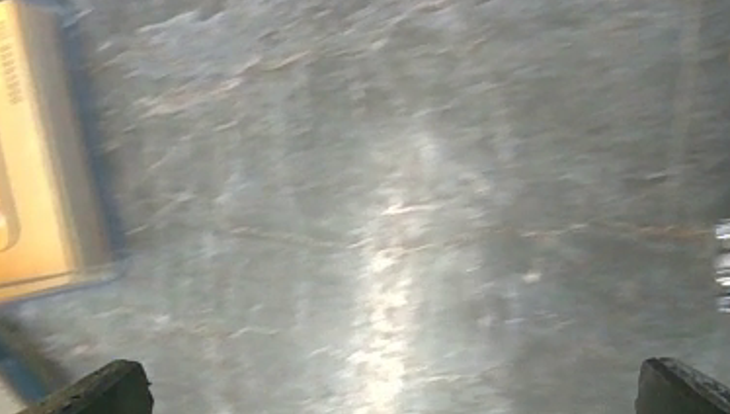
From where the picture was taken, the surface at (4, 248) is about 10.4 in away.
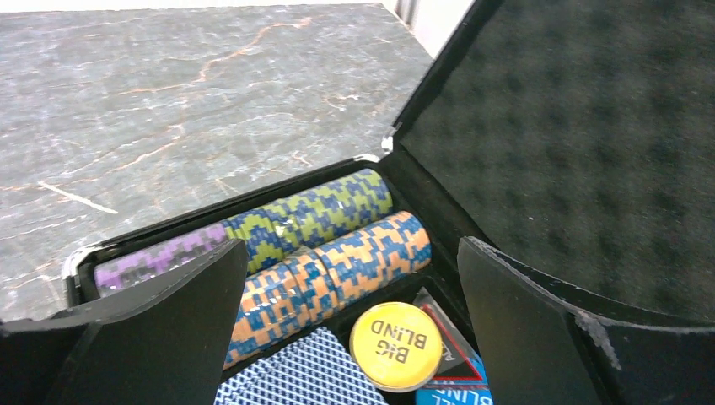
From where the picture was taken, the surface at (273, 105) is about 14.3 in away.
